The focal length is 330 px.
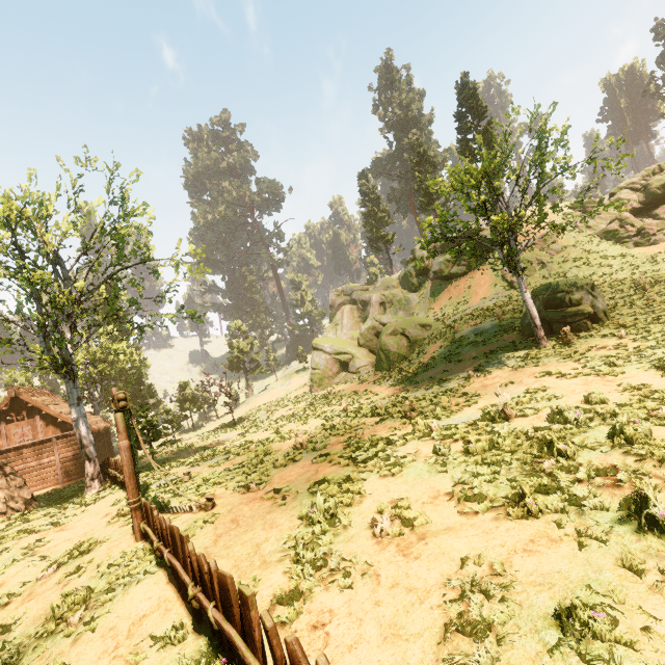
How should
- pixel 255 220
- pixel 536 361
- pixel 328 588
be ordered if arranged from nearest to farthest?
pixel 328 588
pixel 536 361
pixel 255 220

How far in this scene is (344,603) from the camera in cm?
468

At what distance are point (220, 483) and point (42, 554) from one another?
5.03 metres

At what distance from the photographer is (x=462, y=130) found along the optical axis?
3672 cm

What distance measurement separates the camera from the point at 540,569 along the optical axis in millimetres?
4141

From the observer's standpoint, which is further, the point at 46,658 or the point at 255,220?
the point at 255,220

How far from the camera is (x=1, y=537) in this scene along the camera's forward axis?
1122 cm

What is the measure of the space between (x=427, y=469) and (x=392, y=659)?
14.5ft

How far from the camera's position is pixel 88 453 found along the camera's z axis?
52.4ft

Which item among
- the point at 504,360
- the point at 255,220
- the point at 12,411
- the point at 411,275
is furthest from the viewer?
the point at 255,220

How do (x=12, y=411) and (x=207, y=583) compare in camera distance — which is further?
(x=12, y=411)

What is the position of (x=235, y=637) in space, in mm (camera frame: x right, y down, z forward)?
(-1109, 3482, 3797)

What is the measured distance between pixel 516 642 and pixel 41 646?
7965 mm

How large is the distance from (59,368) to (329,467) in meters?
14.2

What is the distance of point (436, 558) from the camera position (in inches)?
192

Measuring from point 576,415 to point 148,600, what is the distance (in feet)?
32.1

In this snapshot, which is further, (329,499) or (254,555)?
(329,499)

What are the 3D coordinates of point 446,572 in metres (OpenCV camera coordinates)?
(1.56, 3.29, 4.57)

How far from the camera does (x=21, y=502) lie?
15.7 metres

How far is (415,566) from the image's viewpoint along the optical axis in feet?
16.0

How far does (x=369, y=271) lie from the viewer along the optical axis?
60.9 metres

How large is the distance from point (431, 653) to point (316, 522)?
12.0 ft

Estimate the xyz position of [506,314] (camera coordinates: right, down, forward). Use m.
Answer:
(11.86, -1.24, 22.66)
